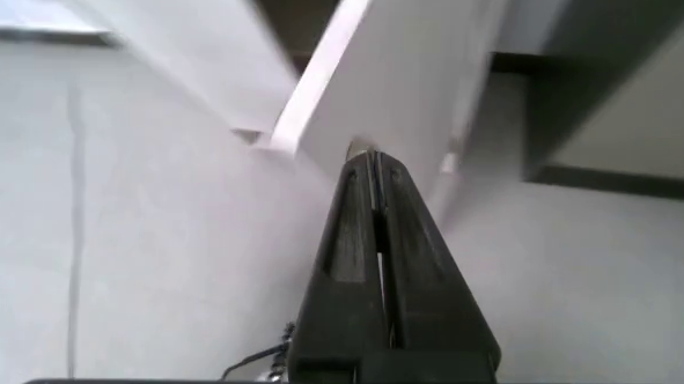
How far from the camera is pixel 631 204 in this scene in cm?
78.5

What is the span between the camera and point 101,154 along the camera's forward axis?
114.4 cm

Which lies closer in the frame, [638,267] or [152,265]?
[638,267]

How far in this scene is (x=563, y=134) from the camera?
0.649 meters

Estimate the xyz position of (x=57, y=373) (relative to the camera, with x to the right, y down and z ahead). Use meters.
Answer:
(-0.812, 0.517, 1.088)

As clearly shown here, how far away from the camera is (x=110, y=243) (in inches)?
43.76

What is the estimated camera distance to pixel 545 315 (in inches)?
30.77

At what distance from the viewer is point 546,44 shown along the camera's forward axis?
32.09 inches

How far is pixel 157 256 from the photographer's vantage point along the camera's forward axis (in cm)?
106.1

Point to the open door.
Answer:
(384, 73)

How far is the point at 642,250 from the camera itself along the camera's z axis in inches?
30.39

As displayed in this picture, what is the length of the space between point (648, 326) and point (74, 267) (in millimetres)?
1463

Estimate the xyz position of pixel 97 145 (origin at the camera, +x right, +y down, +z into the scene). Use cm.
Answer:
(-74.8, -14.4, 115.7)

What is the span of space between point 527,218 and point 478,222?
104mm

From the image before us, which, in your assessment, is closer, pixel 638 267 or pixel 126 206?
pixel 638 267

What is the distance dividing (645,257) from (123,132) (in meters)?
1.378

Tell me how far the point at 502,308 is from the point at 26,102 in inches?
62.55
